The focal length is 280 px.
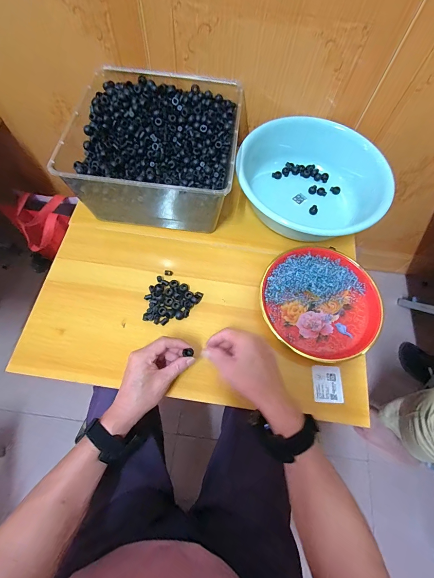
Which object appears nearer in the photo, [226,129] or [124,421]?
[124,421]

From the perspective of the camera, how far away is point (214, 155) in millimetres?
564

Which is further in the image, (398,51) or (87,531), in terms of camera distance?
(398,51)

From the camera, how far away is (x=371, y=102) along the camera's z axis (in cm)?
56.0

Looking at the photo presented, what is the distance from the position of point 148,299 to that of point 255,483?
353mm

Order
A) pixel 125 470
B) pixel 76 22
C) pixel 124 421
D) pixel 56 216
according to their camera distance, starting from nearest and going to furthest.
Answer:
pixel 124 421, pixel 125 470, pixel 76 22, pixel 56 216

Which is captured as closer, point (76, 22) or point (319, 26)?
point (319, 26)

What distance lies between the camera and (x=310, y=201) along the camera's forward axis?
0.620m

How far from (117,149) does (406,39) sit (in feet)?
1.745

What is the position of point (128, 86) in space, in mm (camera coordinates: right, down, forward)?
(-175, -402, 555)

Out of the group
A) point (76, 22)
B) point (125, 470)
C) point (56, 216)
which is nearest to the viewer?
point (125, 470)

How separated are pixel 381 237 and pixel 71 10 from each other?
951mm

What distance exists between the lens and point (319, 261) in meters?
0.544

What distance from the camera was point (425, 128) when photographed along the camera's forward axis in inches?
23.22

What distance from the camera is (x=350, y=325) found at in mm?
511

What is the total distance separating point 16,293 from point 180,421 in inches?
29.50

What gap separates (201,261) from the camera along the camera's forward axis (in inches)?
21.87

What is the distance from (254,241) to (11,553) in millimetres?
550

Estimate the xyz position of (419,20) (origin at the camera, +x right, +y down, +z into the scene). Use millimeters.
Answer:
(319, -423, 442)

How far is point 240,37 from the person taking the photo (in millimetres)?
495

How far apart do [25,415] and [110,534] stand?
613mm

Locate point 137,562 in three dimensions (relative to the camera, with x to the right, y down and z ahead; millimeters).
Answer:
(-94, 325, 333)

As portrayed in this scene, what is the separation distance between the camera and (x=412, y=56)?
485 mm
